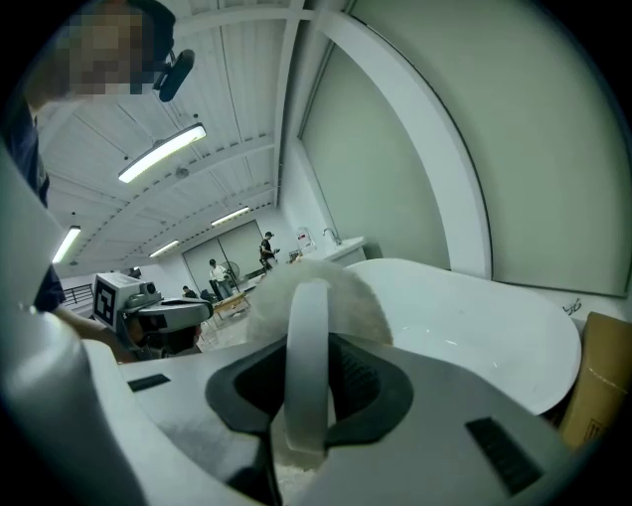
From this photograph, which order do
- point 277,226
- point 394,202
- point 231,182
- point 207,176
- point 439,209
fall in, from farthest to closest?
1. point 277,226
2. point 231,182
3. point 207,176
4. point 394,202
5. point 439,209

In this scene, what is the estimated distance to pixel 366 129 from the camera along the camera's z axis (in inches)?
36.94

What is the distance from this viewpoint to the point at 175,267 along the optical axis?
3881mm

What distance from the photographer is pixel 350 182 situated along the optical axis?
4.640 feet

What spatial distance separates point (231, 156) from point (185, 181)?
2.749 feet

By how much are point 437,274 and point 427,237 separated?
0.954 ft

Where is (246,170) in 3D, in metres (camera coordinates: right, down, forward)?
(-1.392, -1.673, 2.662)

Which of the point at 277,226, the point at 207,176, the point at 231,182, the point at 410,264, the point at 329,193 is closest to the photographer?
the point at 410,264

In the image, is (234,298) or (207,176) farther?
(234,298)

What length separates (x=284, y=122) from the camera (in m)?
1.779

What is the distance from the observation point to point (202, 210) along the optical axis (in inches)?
126.18

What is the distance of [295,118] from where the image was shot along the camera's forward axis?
5.040 ft

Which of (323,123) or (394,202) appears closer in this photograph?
(394,202)

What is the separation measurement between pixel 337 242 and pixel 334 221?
381 mm

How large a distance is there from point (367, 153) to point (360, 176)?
22.6 centimetres

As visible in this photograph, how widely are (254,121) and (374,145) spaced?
5.672 ft

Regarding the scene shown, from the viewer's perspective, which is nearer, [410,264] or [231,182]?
[410,264]

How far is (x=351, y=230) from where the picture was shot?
1.754 meters

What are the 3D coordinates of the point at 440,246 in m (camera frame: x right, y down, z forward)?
(0.802, -0.047, 0.806)

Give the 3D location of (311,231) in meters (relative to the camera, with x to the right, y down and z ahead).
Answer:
(-0.083, -0.408, 2.780)

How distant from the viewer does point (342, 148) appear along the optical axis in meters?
1.283

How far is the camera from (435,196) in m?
0.621

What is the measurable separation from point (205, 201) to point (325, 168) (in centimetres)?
294.2
